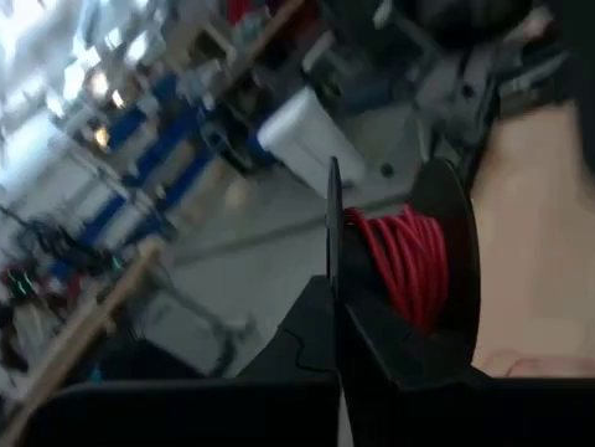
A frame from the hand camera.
**How far away from the viewer does the surface at x=202, y=360 sit (m)? Reply in plain English.**
Seen from the camera, the surface at x=202, y=360 lies at a depth of 2.51 metres.

**What's the as-the-crow-flies distance from the black spool near x=462, y=255 to the surface at x=353, y=80 (m)? Reply in plain English.**
Between the black spool near x=462, y=255 and the surface at x=353, y=80, the distance is 2.25 metres.

**Report the depth value at the surface at x=68, y=142. Answer in m. Reply in plain English.**
The estimated depth of the surface at x=68, y=142 from the camera is 4.44 metres.

**Find the depth of the black spool near x=462, y=255. Answer in m. Reply in plain English.**
Seen from the camera, the black spool near x=462, y=255 lies at a depth of 0.12 metres.

**I want to know how far the surface at x=42, y=57 is from the surface at x=68, y=142. Answer in m. Reply in plain English.**
The distance from the surface at x=42, y=57 to the surface at x=68, y=142 is 0.89 metres.

**Looking at this photo, is the surface at x=353, y=80 farther from the camera than the surface at x=515, y=178?**
Yes.

